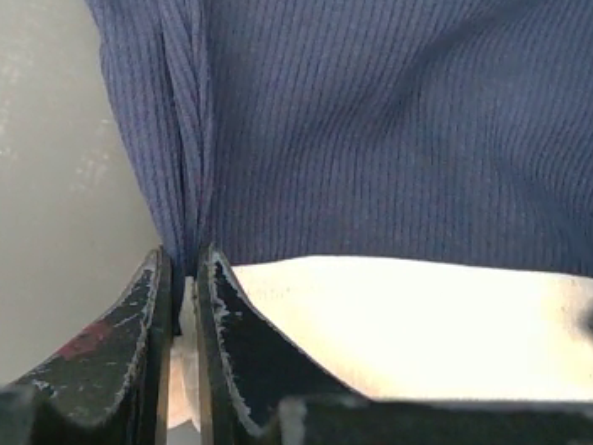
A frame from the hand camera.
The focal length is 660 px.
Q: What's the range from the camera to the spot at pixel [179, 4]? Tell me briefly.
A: The spot at pixel [179, 4] sits 0.139 m from the camera.
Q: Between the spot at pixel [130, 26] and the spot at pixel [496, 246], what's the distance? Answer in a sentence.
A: As the crow flies, the spot at pixel [130, 26] to the spot at pixel [496, 246] is 0.101 m.
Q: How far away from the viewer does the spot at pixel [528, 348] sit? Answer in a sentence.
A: The spot at pixel [528, 348] appears at a camera distance of 0.176 m.
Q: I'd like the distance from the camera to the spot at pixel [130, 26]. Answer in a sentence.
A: Measured from the camera, the spot at pixel [130, 26] is 0.142 m away.
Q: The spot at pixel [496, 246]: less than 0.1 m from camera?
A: No
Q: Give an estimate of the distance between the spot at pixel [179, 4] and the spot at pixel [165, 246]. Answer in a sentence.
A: A straight line from the spot at pixel [179, 4] to the spot at pixel [165, 246] would be 0.053 m long.
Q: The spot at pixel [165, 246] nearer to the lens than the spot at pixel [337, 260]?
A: Yes
